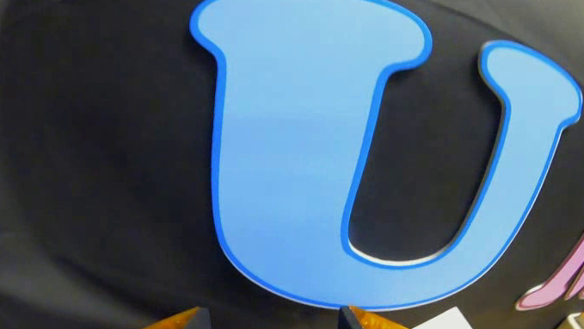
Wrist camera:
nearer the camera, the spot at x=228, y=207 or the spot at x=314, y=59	the spot at x=314, y=59
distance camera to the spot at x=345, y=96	19 centimetres
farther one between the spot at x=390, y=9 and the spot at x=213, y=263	the spot at x=213, y=263
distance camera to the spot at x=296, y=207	22 centimetres
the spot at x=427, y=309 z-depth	25 centimetres
